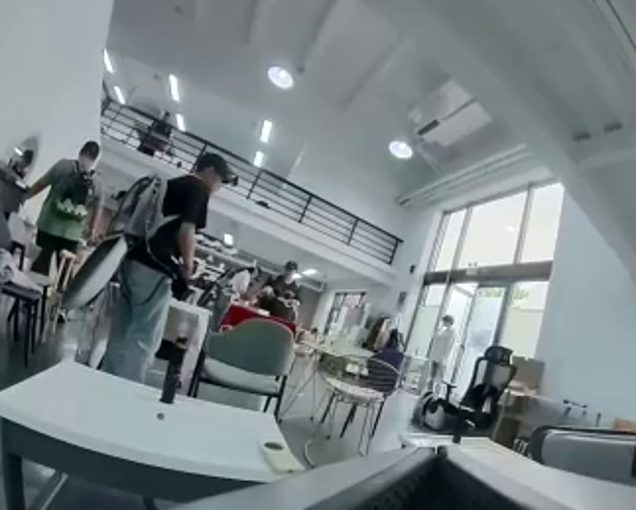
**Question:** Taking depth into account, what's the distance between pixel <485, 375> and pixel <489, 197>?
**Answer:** 4.52 metres

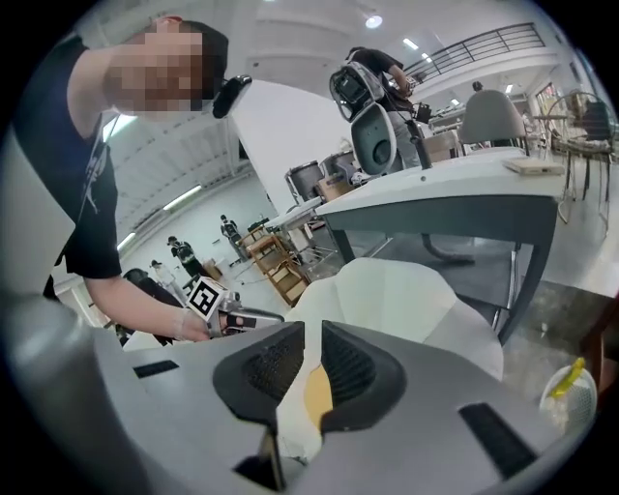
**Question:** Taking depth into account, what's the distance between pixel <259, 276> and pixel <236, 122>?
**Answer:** 2.68 metres

